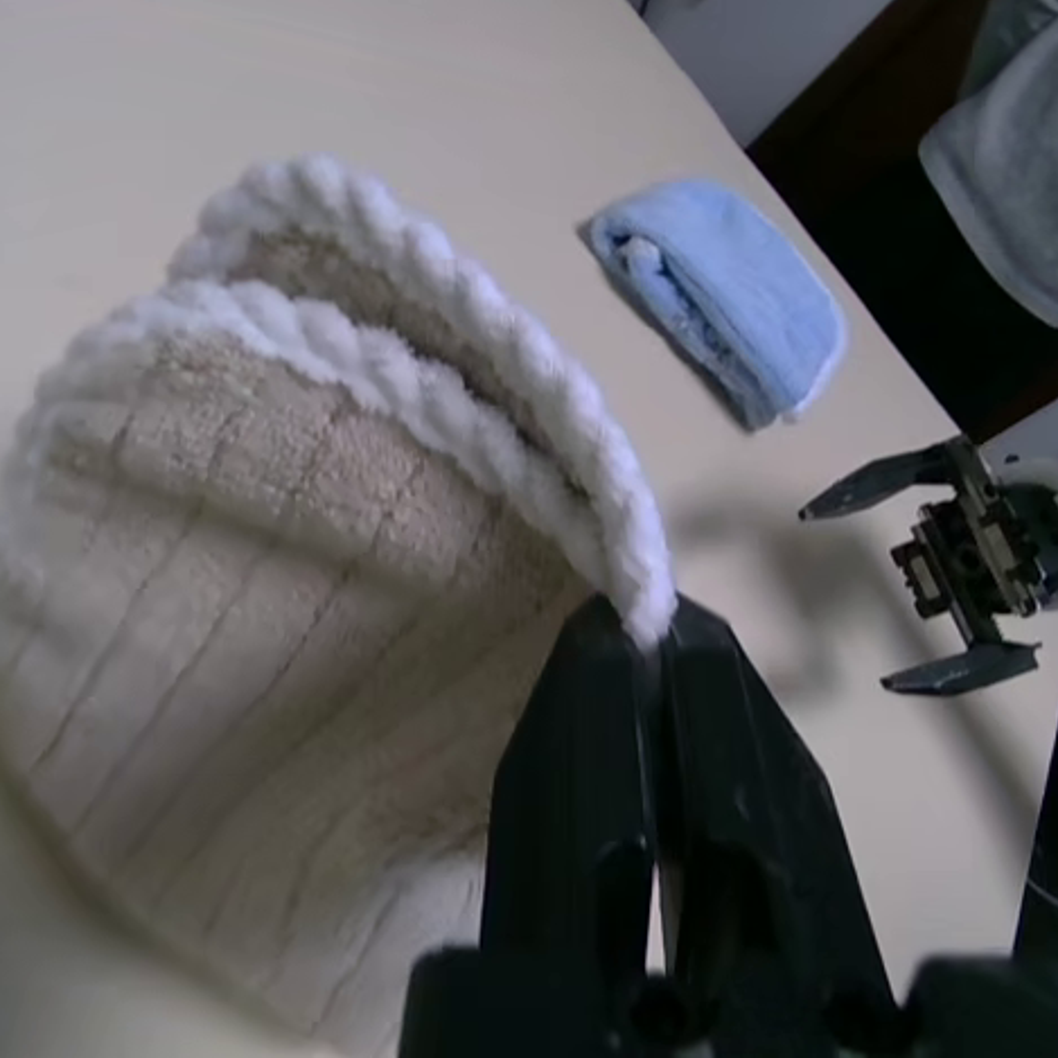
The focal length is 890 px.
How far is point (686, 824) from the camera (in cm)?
8.0
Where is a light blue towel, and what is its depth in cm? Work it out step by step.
Position in the image: (689, 251)
Endpoints: (640, 194), (818, 392)
Size in the image = √((818 − 640)² + (392 − 194)²) = 266 px
Actual size ≈ 14.0 cm
Depth = focal length × actual size ÷ size in the image = 890 × 14.0 ÷ 266 = 46.8 cm
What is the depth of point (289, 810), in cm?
14.5
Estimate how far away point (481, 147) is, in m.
0.460
